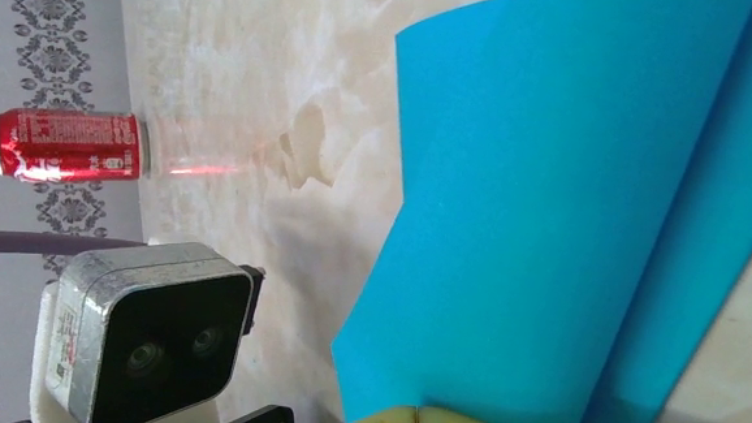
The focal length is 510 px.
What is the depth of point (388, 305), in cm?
10.7
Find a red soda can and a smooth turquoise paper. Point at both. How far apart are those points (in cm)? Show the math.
Red soda can: at (46, 145), depth ≈ 43.7 cm
Smooth turquoise paper: at (488, 311), depth ≈ 8.8 cm
Offset across the image ≈ 34.4 cm
Depth offset = 43.7 − 8.8 = 34.9 cm
Distance = √(offset across the image² + depth offset²) = √(34.4² + 34.9²) = 49.0 cm
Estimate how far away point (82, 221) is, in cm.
62.4
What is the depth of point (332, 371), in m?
0.17
